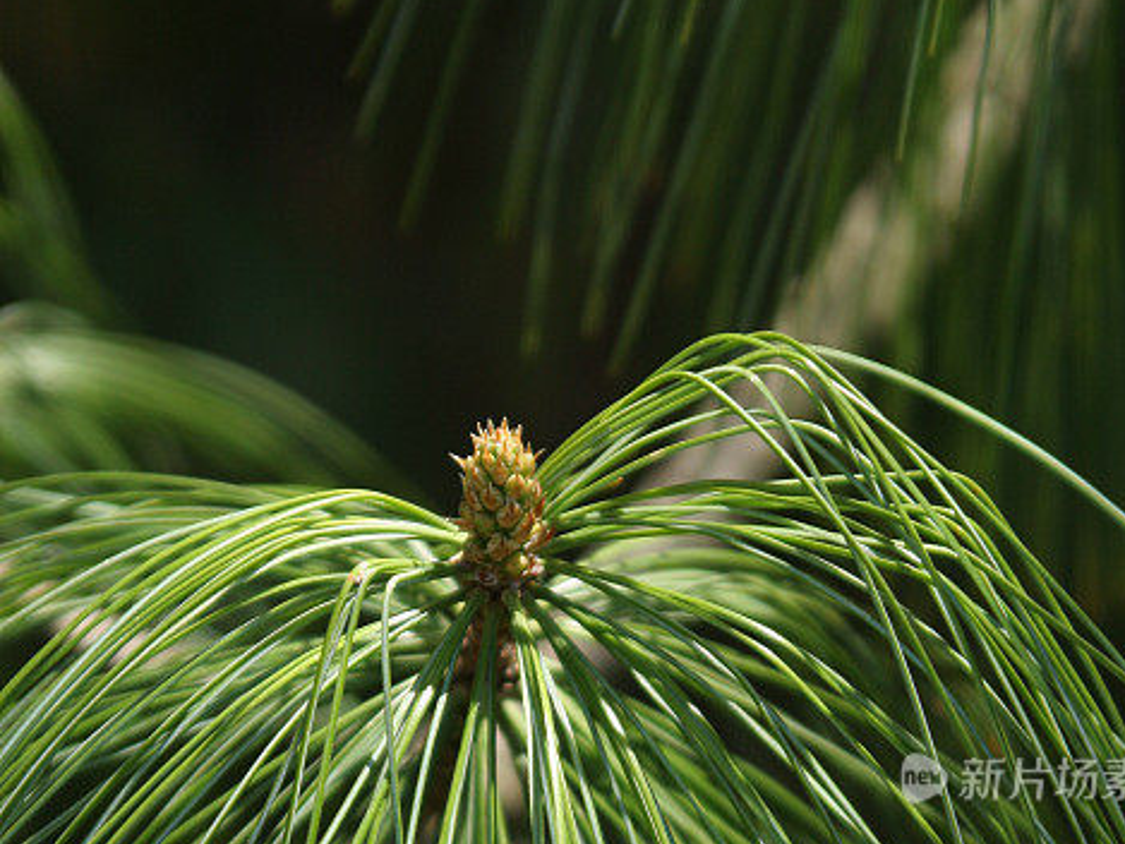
Measured from the camera, the point at <466, 555> is 0.399 m away.
The young pine cone located at <500, 511> and the point at <975, 576> sit about 0.079 m from each other.
Seen from the camera, the young pine cone lies at a depth of 0.394 m.
The point at <1027, 603> appears at a camera distance of 0.358 m.
From the lens, the point at <1035, 643> is about 0.353 m away.
Seen from the camera, the point at <975, 576> lies at a depth of 0.351 m.
